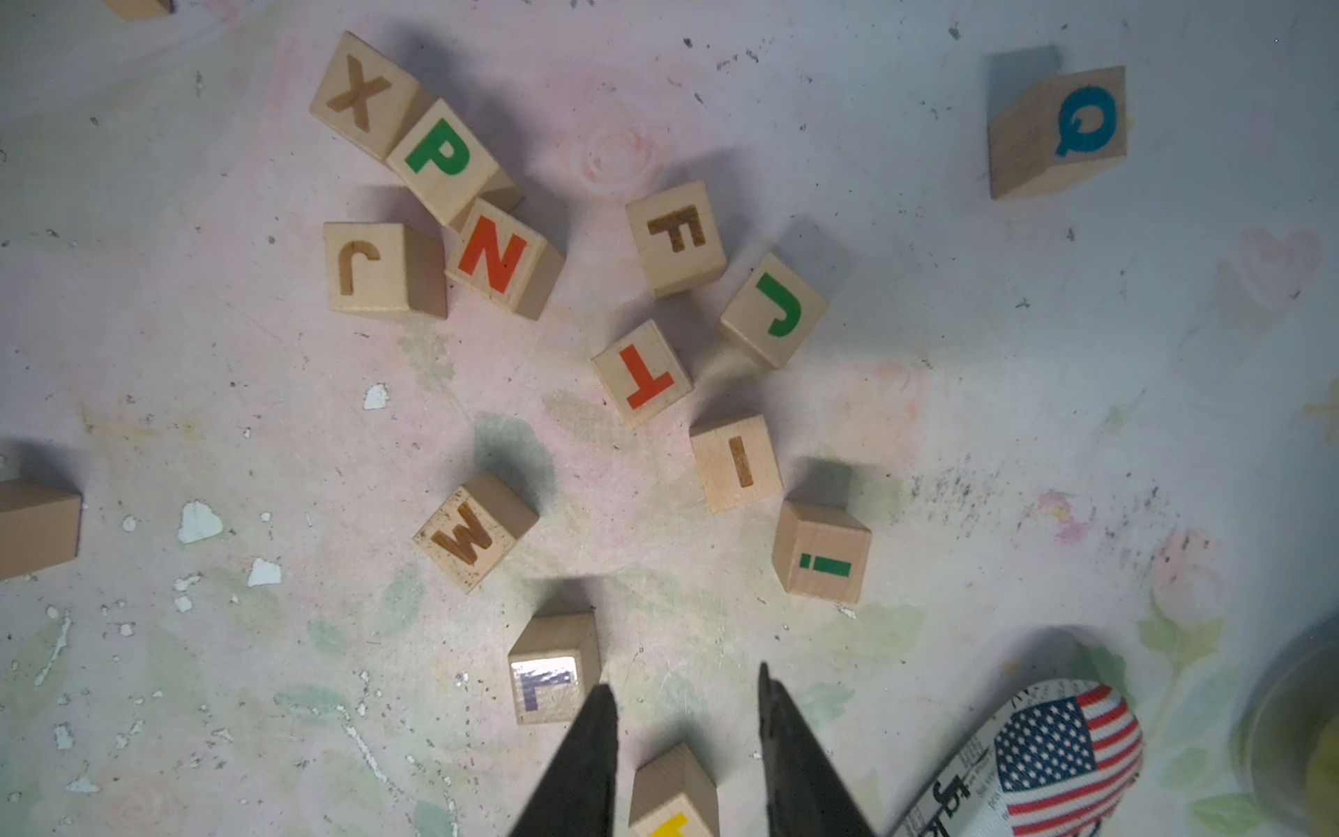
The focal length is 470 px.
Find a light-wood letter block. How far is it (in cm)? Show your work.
Position in the image: (481, 521)
Opposite edges: (446, 501), (504, 556)
Size in pixels = √((504 − 446)² + (556 − 501)²) = 80 px
Real size ≈ 3.0 cm
Depth = focal length × real size / size in pixels = 470 × 3.0 / 80 = 17.6 cm
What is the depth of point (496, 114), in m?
0.195
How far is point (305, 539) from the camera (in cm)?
21.5
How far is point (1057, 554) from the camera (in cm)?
21.4
